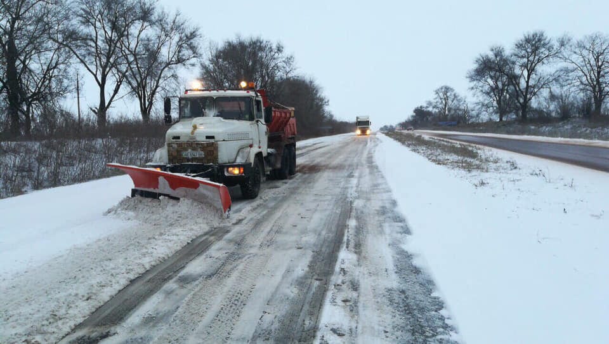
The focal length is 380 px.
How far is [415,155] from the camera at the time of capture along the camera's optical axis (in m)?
20.2

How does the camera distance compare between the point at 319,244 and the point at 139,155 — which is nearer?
the point at 319,244

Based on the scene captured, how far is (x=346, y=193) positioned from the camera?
941 cm

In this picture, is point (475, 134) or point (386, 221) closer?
point (386, 221)

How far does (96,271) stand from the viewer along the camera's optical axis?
4250 millimetres

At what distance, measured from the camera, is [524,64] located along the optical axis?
65.7 m

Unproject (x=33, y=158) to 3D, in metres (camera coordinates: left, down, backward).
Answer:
(9.64, -0.49, -13.45)

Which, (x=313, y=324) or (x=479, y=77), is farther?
(x=479, y=77)

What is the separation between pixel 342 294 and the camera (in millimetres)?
3730

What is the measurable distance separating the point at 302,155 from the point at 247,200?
14.8 metres

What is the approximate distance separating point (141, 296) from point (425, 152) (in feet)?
68.2

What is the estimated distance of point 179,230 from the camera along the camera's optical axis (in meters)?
5.86

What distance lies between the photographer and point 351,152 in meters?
25.1

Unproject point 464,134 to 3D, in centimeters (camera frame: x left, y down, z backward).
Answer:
(-2494, -588, -5875)

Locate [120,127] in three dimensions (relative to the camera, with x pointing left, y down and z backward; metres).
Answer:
(9.20, -2.21, -18.91)

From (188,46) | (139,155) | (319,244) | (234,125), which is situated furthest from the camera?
(188,46)

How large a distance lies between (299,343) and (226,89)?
7.94m

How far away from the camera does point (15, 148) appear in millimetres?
13359

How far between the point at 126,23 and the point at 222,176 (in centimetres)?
3688

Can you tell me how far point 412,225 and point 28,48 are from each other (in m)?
26.6

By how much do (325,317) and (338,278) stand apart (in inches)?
34.6

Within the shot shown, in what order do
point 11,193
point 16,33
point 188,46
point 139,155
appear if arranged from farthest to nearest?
1. point 188,46
2. point 16,33
3. point 139,155
4. point 11,193

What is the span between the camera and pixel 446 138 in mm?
41938
